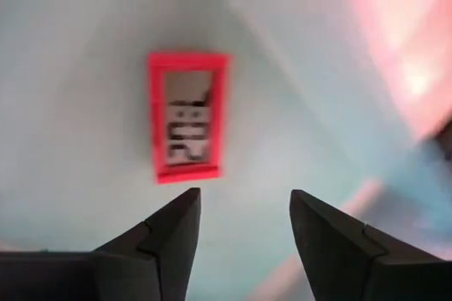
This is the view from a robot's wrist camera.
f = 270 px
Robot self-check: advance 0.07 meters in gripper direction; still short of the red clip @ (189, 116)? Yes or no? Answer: no
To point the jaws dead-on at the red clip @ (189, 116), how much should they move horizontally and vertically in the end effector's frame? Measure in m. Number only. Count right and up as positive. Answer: (-0.024, 0.028)
